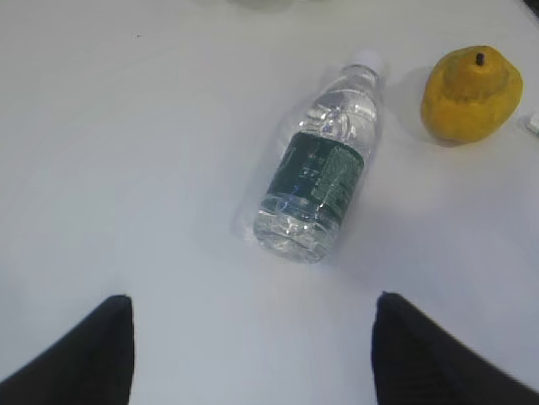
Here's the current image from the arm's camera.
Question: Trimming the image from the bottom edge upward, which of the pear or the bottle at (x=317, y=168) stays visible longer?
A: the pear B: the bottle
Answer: A: the pear

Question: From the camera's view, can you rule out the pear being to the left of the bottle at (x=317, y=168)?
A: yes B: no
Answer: A: yes

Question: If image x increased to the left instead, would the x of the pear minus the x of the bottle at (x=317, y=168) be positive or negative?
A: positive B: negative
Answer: B: negative

